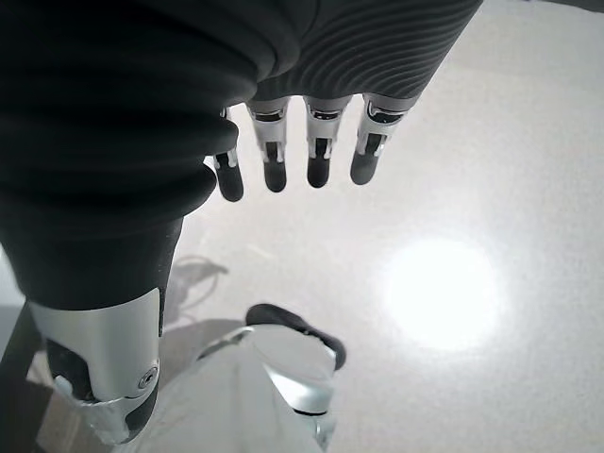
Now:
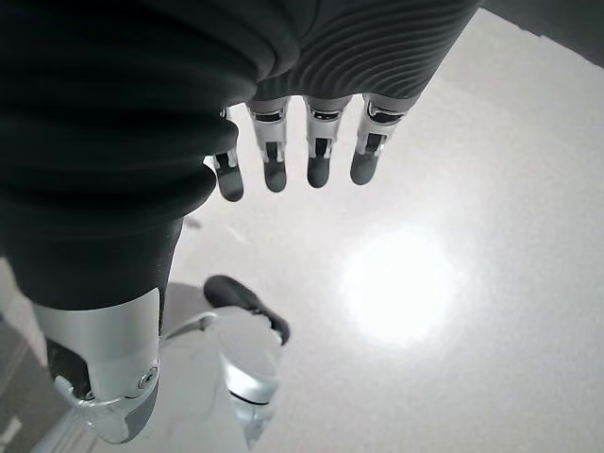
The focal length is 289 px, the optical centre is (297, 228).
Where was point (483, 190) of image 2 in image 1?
[518, 157]
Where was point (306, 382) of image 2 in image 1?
[375, 405]
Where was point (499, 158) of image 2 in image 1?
[525, 121]
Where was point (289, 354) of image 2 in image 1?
[349, 375]
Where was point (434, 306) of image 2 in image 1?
[498, 292]
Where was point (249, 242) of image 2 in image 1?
[283, 263]
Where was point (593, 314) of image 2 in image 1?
out of view
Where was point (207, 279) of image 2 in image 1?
[247, 310]
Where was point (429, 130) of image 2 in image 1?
[443, 111]
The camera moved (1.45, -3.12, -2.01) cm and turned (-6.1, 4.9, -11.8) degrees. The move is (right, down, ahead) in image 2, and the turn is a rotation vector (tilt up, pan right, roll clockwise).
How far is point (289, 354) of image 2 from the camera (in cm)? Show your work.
Match in image 1: (349, 375)
Lens distortion: small
Corrected for the turn = (349, 375) rotated by (6.1, -4.9, 11.8) degrees = (296, 342)
Parallax in y = 342 − 354 = -12 px
Pixels from centre = 342 − 228 = 114 px
Depth = (focal length × move down − pixels from centre × move ahead) / parallax = (289 × (-3.12) − 114 × (-2.01)) / (-12) = (-901.68 − (-229.14)) / (-12) = -672.54 / (-12) = 56.0 cm
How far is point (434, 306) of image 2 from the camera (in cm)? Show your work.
Match in image 1: (498, 292)
Lens distortion: small
Corrected for the turn = (498, 292) rotated by (6.1, -4.9, 11.8) degrees = (447, 292)
Parallax in y = 292 − 306 = -14 px
Pixels from centre = 292 − 228 = 64 px
Depth = (focal length × move down − pixels from centre × move ahead) / parallax = (289 × (-3.12) − 64 × (-2.01)) / (-14) = (-901.68 − (-128.64)) / (-14) = -773.04 / (-14) = 55.2 cm
